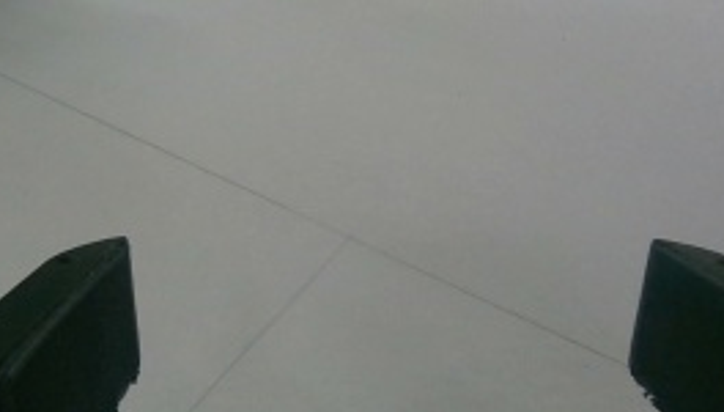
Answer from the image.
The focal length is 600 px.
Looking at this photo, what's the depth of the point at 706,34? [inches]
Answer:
I'd say 10.1in.
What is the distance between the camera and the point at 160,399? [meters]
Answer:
The depth is 0.157m.
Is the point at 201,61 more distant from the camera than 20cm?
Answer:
Yes
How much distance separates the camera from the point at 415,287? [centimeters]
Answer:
Maybe 17.7cm.
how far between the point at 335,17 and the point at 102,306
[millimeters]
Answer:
241mm or so.
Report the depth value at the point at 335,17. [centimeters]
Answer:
Estimated at 29.6cm.
